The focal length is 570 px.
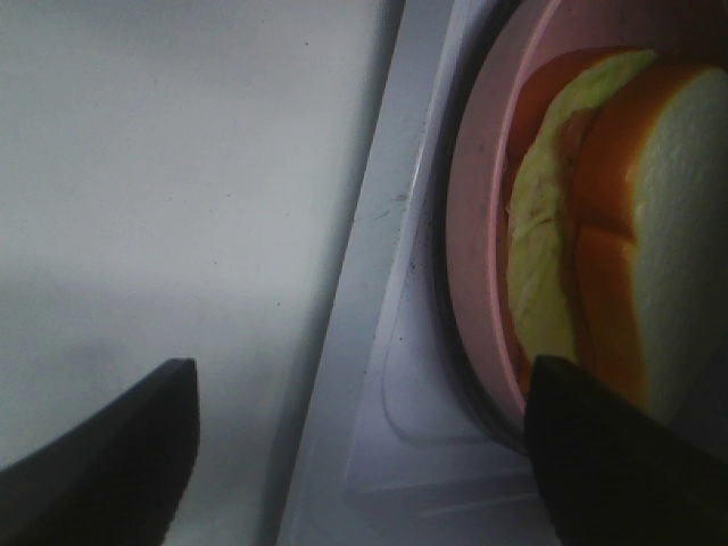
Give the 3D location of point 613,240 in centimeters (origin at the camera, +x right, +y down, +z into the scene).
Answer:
(8.7, -0.4, 20.0)

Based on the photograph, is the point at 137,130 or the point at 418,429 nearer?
the point at 137,130

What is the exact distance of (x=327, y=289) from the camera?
24.5 cm

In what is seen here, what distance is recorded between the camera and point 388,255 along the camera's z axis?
0.205 metres

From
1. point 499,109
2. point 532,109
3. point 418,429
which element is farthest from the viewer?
point 418,429

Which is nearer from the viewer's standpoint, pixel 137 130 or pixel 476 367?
pixel 137 130

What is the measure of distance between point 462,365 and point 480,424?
39 mm

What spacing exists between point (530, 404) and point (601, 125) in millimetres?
125

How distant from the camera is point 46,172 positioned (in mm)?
173

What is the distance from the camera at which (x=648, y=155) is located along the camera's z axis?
0.198 metres

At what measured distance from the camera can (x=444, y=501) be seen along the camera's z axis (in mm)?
225

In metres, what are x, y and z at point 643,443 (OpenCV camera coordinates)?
(0.041, 0.028, 0.083)

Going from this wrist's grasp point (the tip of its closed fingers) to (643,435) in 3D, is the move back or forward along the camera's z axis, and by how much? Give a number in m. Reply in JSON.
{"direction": "back", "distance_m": 0.035}

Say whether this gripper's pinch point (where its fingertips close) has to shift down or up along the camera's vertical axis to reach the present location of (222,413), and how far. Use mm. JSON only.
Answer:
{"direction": "down", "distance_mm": 32}

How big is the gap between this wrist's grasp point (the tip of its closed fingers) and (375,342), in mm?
83

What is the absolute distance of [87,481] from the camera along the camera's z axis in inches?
2.90

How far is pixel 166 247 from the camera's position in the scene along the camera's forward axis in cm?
19.9

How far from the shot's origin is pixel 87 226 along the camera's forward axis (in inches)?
7.19

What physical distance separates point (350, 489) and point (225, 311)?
0.080 metres

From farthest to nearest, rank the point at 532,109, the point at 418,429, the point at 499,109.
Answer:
the point at 418,429 > the point at 532,109 > the point at 499,109

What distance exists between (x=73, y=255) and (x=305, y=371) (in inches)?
4.11

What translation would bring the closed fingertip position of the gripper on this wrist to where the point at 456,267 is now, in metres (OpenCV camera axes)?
(0.031, -0.026, 0.072)

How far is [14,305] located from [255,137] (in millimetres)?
97

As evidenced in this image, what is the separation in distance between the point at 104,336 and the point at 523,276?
0.477ft

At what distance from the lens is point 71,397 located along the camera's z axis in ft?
0.612

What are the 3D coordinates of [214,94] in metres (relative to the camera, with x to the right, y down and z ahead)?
(-0.053, -0.055, 0.203)
